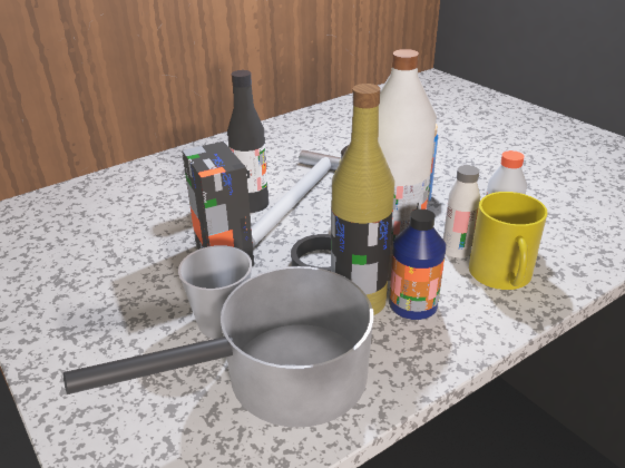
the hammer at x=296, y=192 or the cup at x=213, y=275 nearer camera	cup
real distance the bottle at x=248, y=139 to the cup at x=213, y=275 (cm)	26
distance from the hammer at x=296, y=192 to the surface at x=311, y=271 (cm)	32
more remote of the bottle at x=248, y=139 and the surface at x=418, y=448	surface at x=418, y=448
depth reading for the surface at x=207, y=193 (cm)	81
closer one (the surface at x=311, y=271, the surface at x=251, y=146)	surface at x=311, y=271
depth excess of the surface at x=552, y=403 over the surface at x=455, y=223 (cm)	77
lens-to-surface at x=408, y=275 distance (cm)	78
